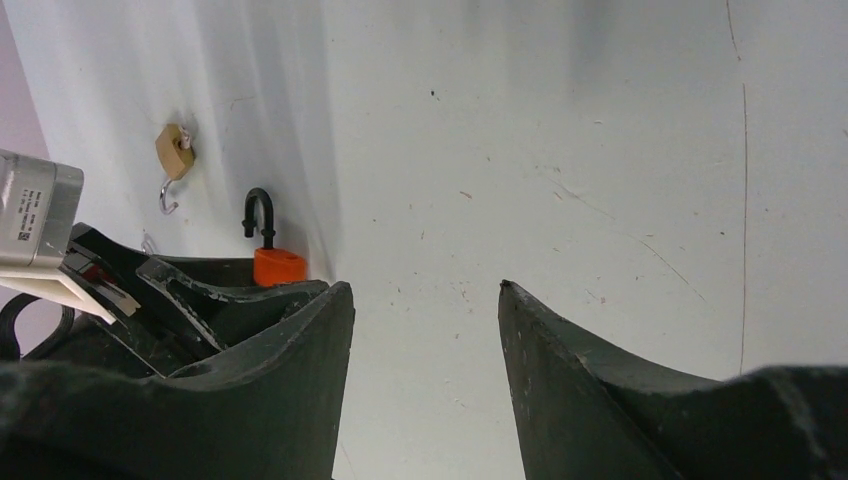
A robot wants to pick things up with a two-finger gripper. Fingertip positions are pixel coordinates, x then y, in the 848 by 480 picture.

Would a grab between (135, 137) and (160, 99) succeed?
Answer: No

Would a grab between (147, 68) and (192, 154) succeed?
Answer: No

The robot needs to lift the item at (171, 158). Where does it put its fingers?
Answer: [[171, 107], [186, 193]]

